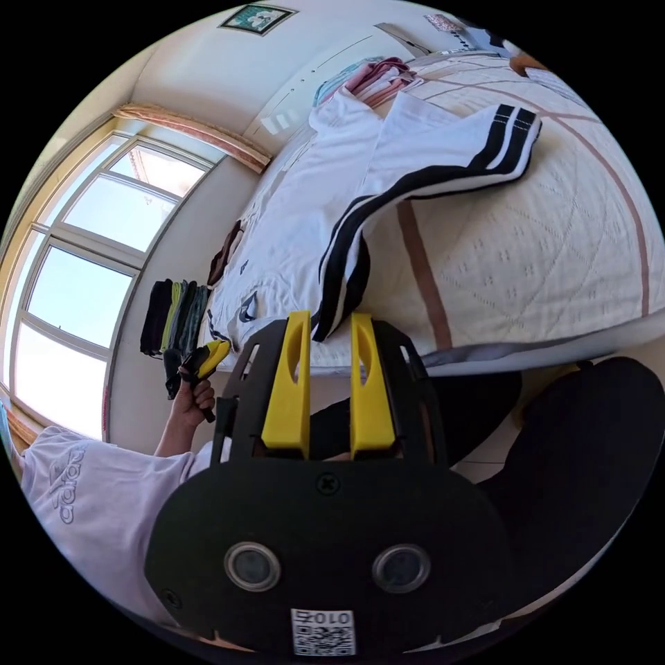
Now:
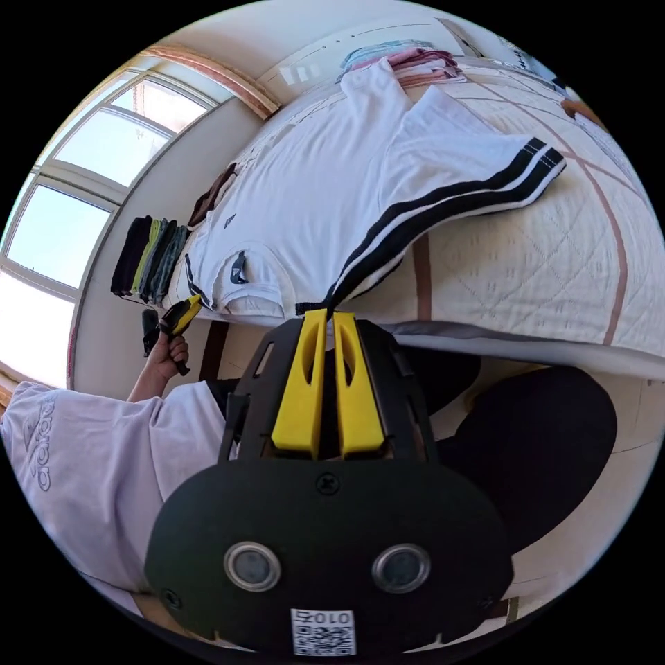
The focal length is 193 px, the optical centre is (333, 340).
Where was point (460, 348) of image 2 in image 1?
[493, 368]
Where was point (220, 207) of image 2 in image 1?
[233, 260]
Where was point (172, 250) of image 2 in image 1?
[196, 309]
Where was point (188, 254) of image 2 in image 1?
[210, 309]
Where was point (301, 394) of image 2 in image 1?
moved
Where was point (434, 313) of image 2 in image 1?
[455, 339]
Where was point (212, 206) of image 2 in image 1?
[226, 263]
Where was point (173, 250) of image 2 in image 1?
[197, 309]
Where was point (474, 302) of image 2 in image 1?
[497, 316]
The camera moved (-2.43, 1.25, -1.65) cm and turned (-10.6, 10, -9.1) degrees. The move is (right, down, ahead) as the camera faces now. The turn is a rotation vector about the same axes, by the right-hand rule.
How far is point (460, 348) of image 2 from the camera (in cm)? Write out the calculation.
In image 1: (493, 368)
Lens distortion: too large to triangulate
Estimated depth ≈ 22.3 cm
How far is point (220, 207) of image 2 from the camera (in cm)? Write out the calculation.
In image 1: (233, 260)
Lens distortion: too large to triangulate
Estimated depth ≈ 54.8 cm
